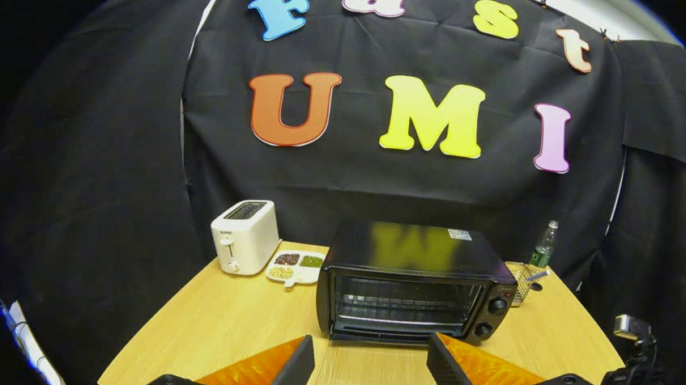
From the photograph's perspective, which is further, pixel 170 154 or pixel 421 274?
pixel 170 154

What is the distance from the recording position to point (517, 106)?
28.20 inches

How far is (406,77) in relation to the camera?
2.547ft

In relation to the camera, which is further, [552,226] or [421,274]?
[552,226]

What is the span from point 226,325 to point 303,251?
36.2 cm

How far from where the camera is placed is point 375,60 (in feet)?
2.530

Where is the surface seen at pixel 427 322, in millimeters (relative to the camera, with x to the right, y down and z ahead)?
(161, 286, 424)

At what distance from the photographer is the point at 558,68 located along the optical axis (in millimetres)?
627

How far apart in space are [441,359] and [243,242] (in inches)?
23.07

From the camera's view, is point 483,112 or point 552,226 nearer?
point 552,226

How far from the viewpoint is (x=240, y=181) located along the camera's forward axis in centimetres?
89.3

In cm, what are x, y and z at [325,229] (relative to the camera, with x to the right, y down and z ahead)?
(-6.4, 14.6, 90.3)

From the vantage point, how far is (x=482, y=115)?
2.471 feet

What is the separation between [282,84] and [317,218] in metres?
0.556

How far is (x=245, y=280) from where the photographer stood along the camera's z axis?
2.020ft

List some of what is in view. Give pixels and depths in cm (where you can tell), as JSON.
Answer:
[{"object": "bottle", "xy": [544, 244], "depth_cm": 57.9}, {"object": "electric oven", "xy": [414, 284]}, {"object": "toaster", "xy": [244, 236], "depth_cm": 59.8}, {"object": "worktop", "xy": [226, 321], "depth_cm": 45.6}, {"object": "divided dish", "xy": [296, 266], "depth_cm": 67.6}]

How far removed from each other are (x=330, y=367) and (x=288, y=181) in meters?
0.676

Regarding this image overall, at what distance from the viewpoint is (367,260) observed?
41.3 cm
